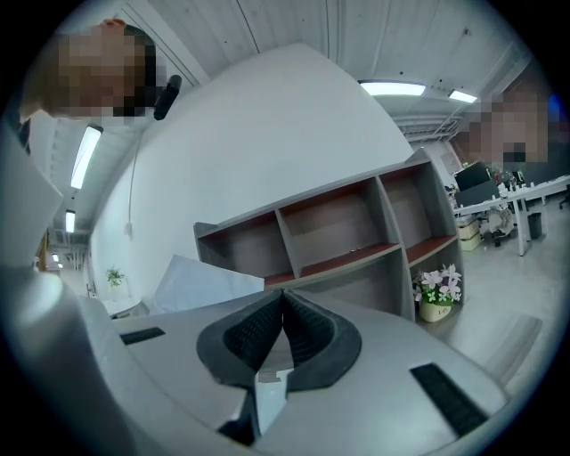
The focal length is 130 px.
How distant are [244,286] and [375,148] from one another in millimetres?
679

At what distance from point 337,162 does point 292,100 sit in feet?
1.497

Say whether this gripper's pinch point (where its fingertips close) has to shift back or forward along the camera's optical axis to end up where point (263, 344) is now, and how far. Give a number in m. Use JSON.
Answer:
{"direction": "back", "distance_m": 0.031}

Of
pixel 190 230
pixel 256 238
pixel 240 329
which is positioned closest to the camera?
pixel 240 329

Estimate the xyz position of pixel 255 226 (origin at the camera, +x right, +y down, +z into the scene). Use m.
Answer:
(-0.119, 0.005, 0.522)

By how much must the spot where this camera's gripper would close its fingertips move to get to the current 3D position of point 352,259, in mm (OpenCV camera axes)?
(199, 46, 252)

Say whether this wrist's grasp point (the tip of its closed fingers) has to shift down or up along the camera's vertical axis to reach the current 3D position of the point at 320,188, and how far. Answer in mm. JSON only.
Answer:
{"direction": "up", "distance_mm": 191}

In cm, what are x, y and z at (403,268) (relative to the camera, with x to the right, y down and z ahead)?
(33.9, 12.4, 30.2)

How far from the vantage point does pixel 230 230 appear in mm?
458

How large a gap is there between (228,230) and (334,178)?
17.16 inches

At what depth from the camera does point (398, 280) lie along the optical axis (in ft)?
1.108

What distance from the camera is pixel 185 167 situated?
65.7 cm

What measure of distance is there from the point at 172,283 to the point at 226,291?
0.379ft

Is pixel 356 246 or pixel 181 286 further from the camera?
pixel 356 246

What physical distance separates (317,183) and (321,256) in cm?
27.9

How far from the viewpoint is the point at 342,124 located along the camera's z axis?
49.9cm

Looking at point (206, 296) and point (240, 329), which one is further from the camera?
point (206, 296)

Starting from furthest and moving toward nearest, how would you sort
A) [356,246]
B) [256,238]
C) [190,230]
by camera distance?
[190,230]
[256,238]
[356,246]

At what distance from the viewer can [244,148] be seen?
58.1 centimetres

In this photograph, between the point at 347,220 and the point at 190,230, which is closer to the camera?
the point at 347,220

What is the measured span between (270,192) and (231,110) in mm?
637

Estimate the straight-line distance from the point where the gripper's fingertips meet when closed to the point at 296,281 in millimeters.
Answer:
267

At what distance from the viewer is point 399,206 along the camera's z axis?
1.395ft

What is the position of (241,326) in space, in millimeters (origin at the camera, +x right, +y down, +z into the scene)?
(-24, 55, 61)

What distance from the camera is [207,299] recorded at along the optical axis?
0.221 meters

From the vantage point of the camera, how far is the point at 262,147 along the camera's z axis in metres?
0.561

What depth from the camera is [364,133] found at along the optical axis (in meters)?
0.476
